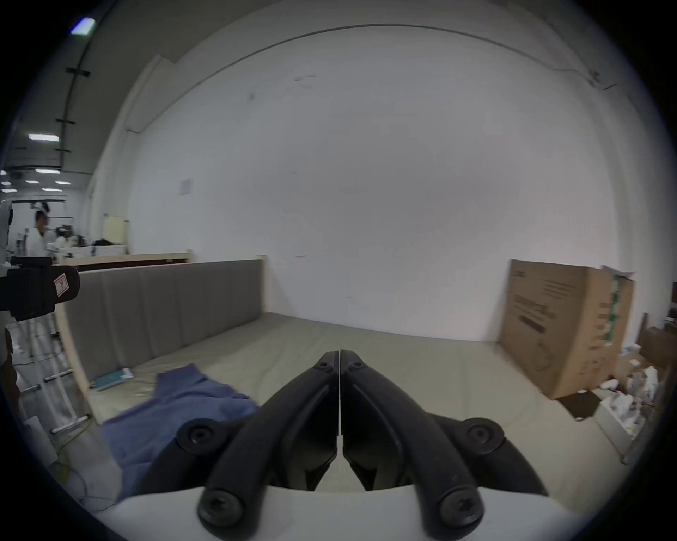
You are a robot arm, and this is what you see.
farther from viewpoint the spot at pixel (191, 142) vs the spot at pixel (447, 347) ... The spot at pixel (191, 142)
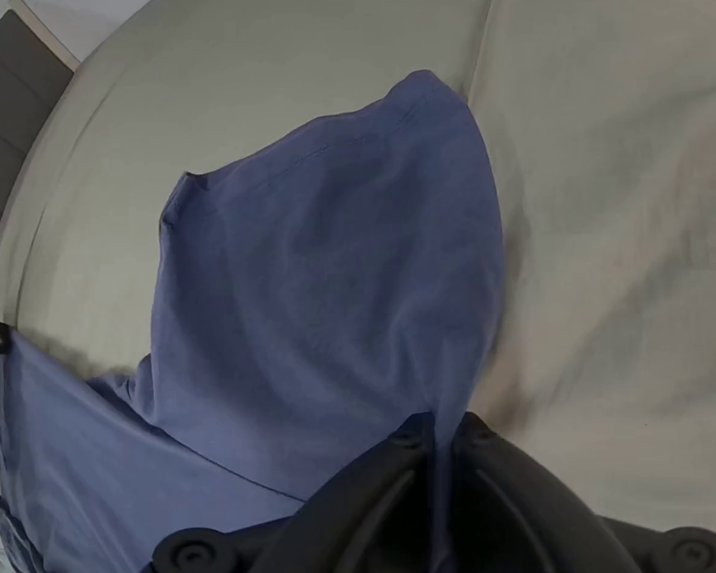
farther from viewpoint the spot at pixel (294, 10) vs the spot at pixel (324, 405) ... The spot at pixel (294, 10)
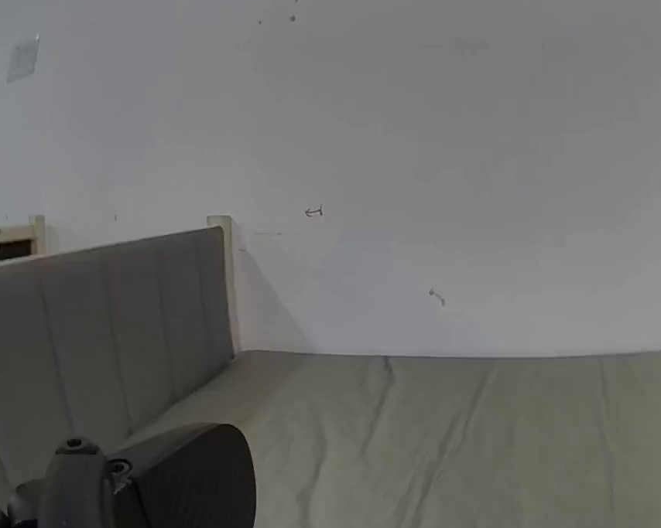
farther from viewpoint the spot at pixel (440, 291) vs the spot at pixel (502, 441) ... The spot at pixel (440, 291)
